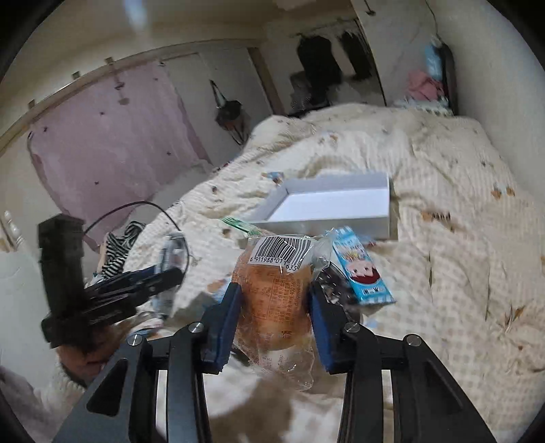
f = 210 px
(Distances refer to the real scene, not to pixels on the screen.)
Operator: Please estimate how far point 108,182 lies from point 159,81.
Robot: about 0.990 metres
Operator: How long would a straight line from the wrapped bun near 273,300 to point 425,247 be?
Robot: about 0.274 metres
Operator: I'd like the distance from the camera to the wrapped bun near 273,300.
Robot: about 0.103 metres
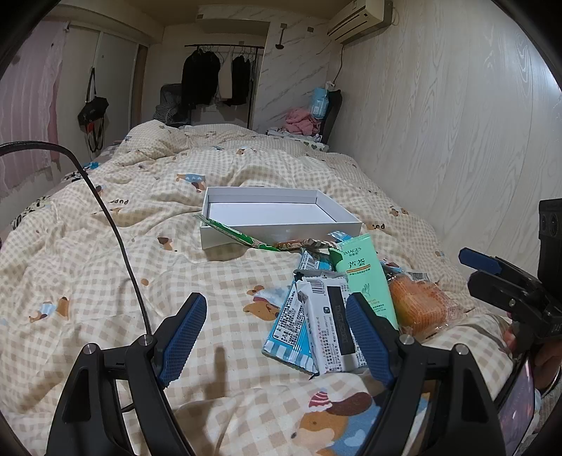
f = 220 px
Operator: Please estimate how far the white packet near 325,326 lies from the white box near 281,233.
Robot: about 0.183 metres
Operator: How long would a straight line from point 103,309 to the bed near 105,267 be?
Robot: about 0.068 metres
Operator: I'd like the distance from the camera to the bed near 105,267.
Robot: about 0.199 metres
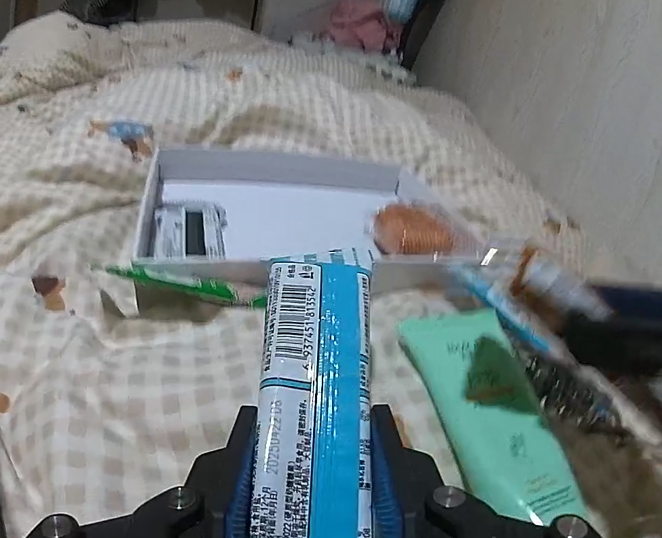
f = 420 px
Operator: Please estimate how far the blue snack bar near 308,435 lies from the checked quilt near 108,395.
Robot: about 0.094 metres
Operator: How long would a straight line from point 412,151 to point 117,53 be?
Robot: about 0.804 metres
Operator: I'd like the distance from the camera to the blue snack bar near 308,435.
Robot: about 0.097 metres
